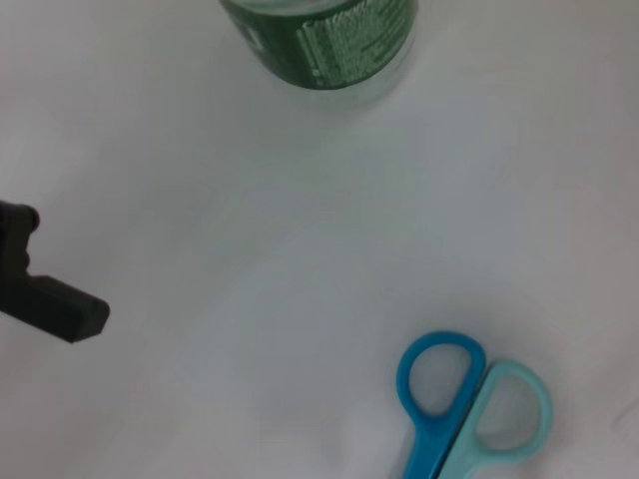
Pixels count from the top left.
1. Find out if point (218, 364) is farther than 38 cm from the camera
Yes or no?
no
2. Is point (67, 166) more distant from the camera than 50 cm? Yes or no?
no
3. Give the 3D distance separating point (67, 166) and point (171, 57). Answer in cm. Digits only.
5.9
4. How far is point (171, 57) from me, looking through this camera? Answer in cm. Digits only.
23.9
5. How far off is point (301, 233) from whoever took this picture? Answer in cm. Digits only.
22.5
